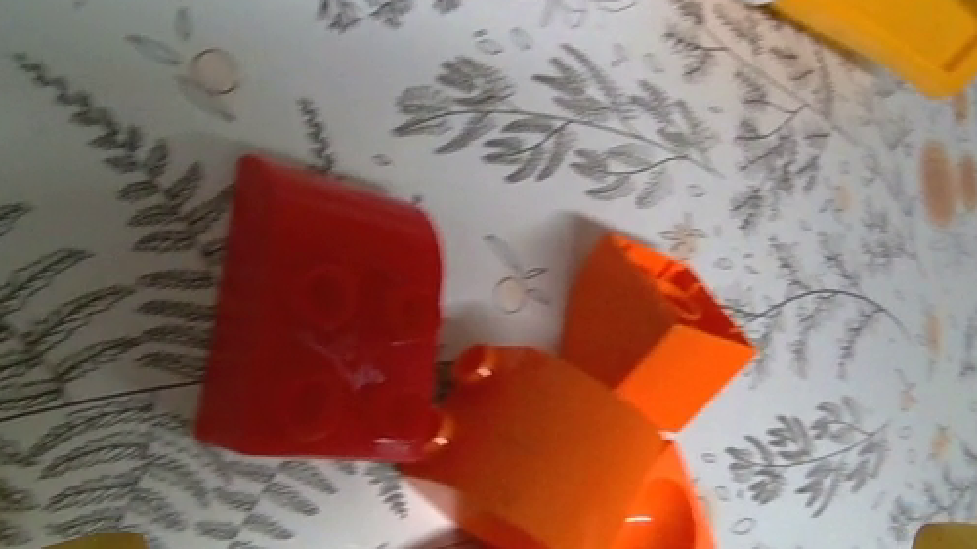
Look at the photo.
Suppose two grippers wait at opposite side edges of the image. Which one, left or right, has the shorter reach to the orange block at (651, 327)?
right

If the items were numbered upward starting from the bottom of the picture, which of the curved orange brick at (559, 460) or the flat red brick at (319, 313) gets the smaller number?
the curved orange brick

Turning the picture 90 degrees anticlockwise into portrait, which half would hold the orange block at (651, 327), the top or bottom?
top

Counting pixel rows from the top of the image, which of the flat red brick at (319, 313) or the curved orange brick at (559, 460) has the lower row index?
the flat red brick

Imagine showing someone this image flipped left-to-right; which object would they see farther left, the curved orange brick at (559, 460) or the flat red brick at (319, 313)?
the curved orange brick

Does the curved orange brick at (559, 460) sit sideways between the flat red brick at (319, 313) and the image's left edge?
no

